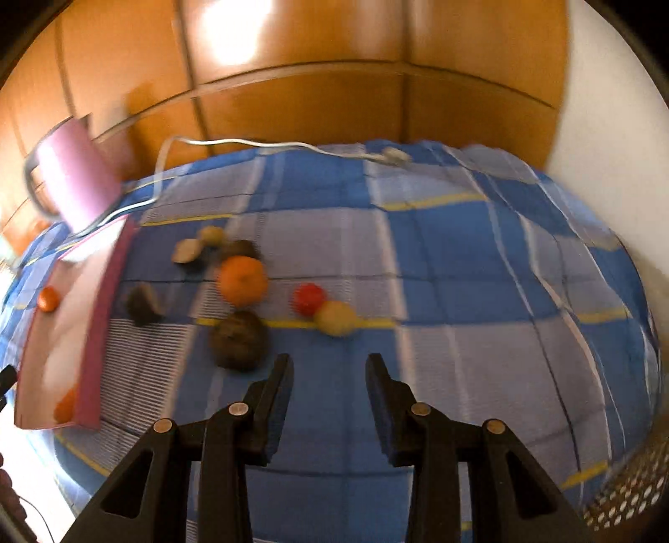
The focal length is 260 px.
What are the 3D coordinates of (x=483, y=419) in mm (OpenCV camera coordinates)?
(104, 86, 134)

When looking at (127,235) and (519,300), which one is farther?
(127,235)

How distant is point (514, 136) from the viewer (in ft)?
1.205

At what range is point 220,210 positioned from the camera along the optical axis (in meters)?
0.306

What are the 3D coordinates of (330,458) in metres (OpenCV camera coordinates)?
(0.001, 0.099, 0.129)

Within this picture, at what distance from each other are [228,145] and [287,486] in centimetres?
53.6

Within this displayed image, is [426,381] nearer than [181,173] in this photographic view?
Yes

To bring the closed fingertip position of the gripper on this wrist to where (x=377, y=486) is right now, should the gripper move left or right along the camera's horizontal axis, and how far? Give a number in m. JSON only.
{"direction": "right", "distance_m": 0.027}

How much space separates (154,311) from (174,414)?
0.094m

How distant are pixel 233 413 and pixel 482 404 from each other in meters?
0.157

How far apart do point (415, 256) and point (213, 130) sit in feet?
1.504

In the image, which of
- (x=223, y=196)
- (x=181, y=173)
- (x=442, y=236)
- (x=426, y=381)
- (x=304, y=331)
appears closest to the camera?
(x=426, y=381)

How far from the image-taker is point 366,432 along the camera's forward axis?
13.9 centimetres

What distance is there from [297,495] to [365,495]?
40 mm

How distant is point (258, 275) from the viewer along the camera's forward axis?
192 mm

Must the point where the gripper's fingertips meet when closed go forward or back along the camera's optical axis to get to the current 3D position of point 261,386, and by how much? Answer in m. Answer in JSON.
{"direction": "back", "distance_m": 0.040}

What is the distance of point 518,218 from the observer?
0.738ft

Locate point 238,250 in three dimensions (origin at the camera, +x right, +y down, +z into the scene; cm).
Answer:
(-8.2, -3.7, 22.3)

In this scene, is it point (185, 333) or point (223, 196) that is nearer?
point (185, 333)

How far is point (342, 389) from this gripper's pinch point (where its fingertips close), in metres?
0.042

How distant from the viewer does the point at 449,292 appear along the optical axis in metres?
0.206

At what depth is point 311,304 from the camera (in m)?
0.186

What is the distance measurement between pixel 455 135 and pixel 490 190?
0.586 ft

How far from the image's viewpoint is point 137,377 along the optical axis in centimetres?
16.3

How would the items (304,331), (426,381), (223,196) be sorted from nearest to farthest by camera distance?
(426,381) < (304,331) < (223,196)

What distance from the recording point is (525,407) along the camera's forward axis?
0.436 feet

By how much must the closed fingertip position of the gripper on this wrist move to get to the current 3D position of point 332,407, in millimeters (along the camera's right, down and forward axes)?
(1, 37, 23)
